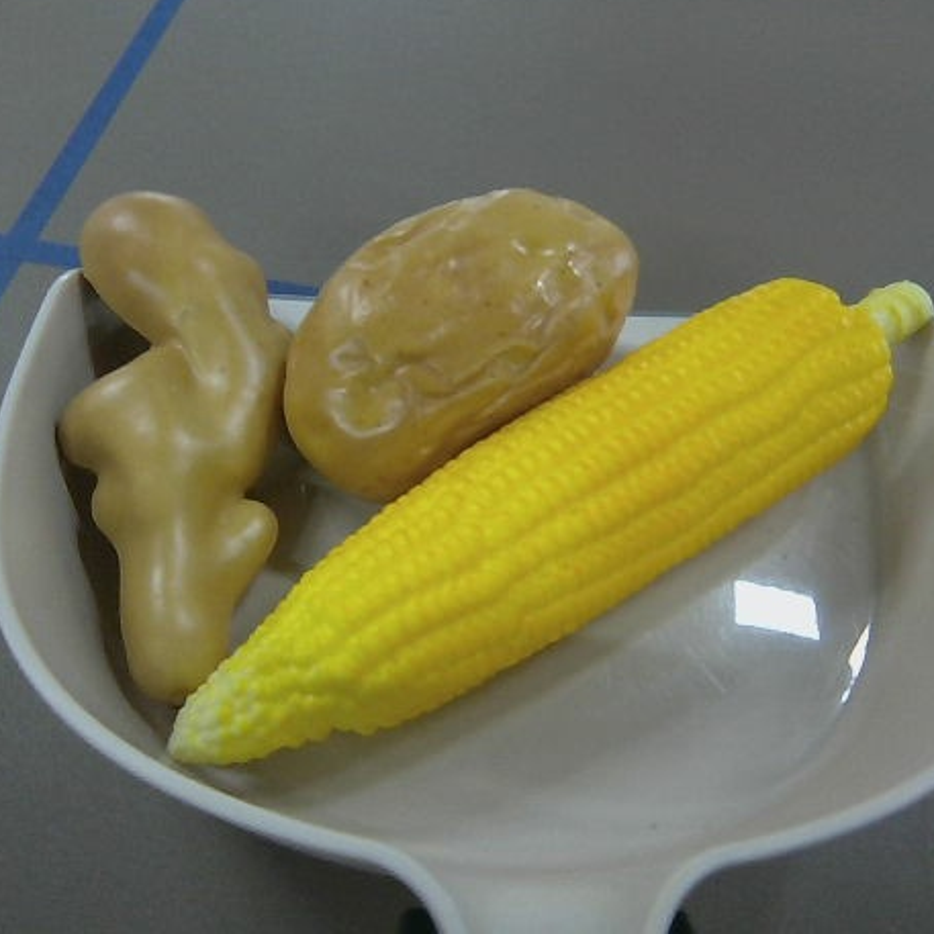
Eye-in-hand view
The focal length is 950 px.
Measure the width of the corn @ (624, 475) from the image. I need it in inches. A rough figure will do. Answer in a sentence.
The corn @ (624, 475) is approximately 2 in in width.

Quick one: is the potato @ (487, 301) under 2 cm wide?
No

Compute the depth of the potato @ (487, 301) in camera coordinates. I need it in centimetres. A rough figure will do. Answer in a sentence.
Looking through the camera, the potato @ (487, 301) is about 21 cm away.

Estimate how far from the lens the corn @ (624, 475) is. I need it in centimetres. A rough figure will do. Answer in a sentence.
From where the picture was taken, the corn @ (624, 475) is about 20 cm away.

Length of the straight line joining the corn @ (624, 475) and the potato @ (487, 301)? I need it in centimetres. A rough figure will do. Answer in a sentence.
Taking depth into account, the corn @ (624, 475) and the potato @ (487, 301) are 5 cm apart.

